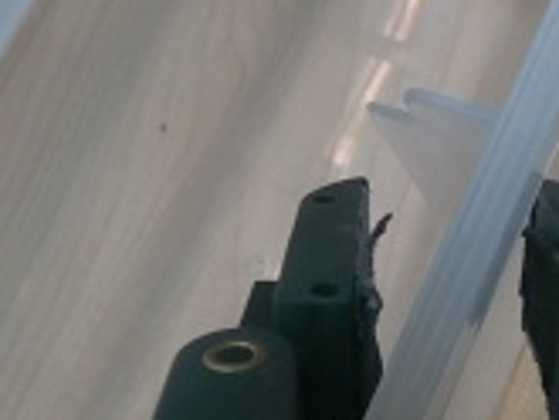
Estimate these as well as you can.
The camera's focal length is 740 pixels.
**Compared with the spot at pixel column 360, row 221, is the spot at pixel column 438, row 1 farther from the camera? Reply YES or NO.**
YES

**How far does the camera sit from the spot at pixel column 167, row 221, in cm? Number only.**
20.8

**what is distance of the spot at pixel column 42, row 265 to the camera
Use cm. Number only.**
21.9

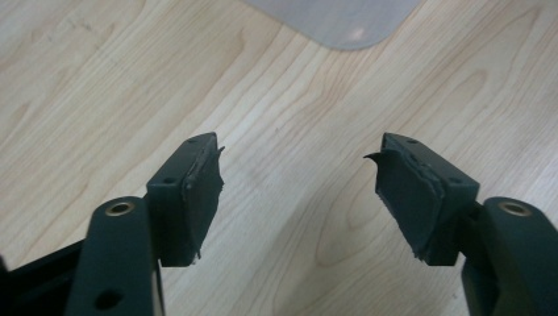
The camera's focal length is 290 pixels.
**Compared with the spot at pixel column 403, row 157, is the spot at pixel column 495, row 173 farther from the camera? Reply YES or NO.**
YES

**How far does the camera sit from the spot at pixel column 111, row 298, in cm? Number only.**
4.9

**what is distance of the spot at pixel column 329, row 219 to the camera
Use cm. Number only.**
13.4

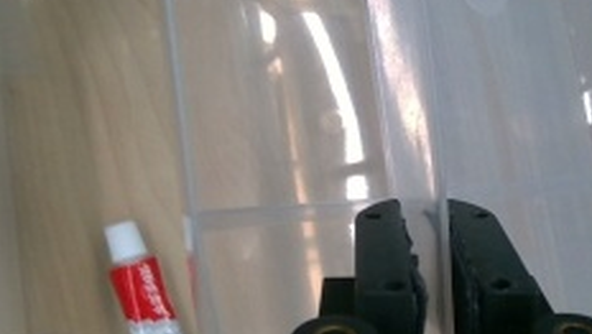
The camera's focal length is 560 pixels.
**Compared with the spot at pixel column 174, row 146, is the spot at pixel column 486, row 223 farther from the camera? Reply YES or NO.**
NO

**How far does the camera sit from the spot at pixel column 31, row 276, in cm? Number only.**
25.5

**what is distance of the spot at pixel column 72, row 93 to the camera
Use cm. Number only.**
28.0

